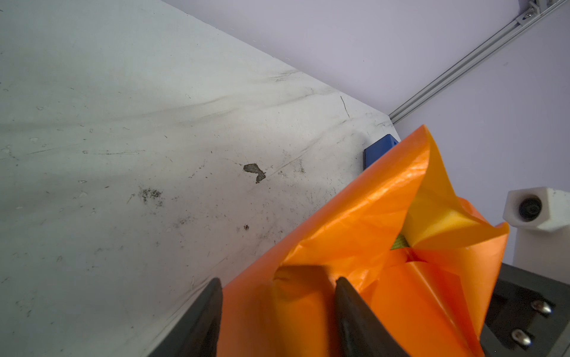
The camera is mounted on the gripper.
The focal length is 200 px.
From the tips of the fingers, how far forward along the approach axis is the wrapping paper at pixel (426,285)? 0.016 m
Does the extended centerline of the gripper come within 0.05 m of the wrapping paper? (yes/no) no
